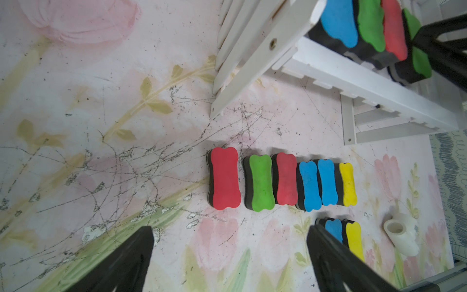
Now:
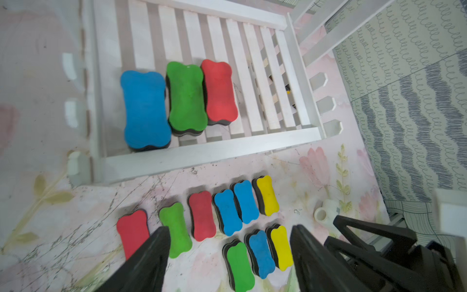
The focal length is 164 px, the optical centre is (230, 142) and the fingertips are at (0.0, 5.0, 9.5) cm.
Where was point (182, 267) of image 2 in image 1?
[255, 227]
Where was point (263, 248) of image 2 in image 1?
[337, 238]
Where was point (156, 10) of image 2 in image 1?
out of view
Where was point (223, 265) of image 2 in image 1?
[294, 242]
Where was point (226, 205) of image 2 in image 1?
[309, 177]
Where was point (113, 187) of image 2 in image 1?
[208, 116]
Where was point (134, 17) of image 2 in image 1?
out of view
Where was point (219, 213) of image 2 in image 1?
[301, 183]
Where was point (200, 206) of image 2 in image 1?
[285, 168]
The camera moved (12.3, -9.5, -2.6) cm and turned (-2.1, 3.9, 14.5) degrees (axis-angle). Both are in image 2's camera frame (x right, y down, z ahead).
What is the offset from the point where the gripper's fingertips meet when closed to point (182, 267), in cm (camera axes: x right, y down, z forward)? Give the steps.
In image 1: (255, 227)
Lens distortion: small
With the camera's turn undone = (255, 227) rotated by (2.1, -3.9, -14.5) degrees = (263, 211)
Parallax in x = 263 - 182 = 81 px
Pixels from centre = 263 - 230 = 33 px
Depth = (focal length × move right - pixels from centre × move ahead) / parallax = (164 × 12.3 - 33 × (-2.6)) / 81 = (2017.2 - (-85.8)) / 81 = 2103 / 81 = 26.0 cm
Right of the camera ≈ -7.6 cm
Down from the camera ≈ 18.7 cm
Offset = (right, down, depth) - fingertips = (-7.6, 18.7, 26.0) - (0.0, 5.0, 9.5) = (-7.6, 13.7, 16.5) cm
Would closing now pinch that exact spot? no
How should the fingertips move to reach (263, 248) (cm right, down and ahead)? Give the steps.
In image 1: (337, 238)
Lens distortion: small
With the camera's turn undone = (337, 238) rotated by (2.1, -3.9, -14.5) degrees = (338, 200)
Parallax in x = 338 - 263 = 75 px
Pixels from centre = 338 - 230 = 108 px
Depth = (focal length × move right - pixels from centre × move ahead) / parallax = (164 × 12.3 - 108 × (-2.6)) / 75 = (2017.2 - (-280.8)) / 75 = 2298 / 75 = 30.6 cm
Right of the camera ≈ 6.1 cm
Down from the camera ≈ 18.5 cm
Offset = (right, down, depth) - fingertips = (6.1, 18.5, 30.6) - (0.0, 5.0, 9.5) = (6.1, 13.5, 21.1) cm
Would closing now pinch that exact spot? no
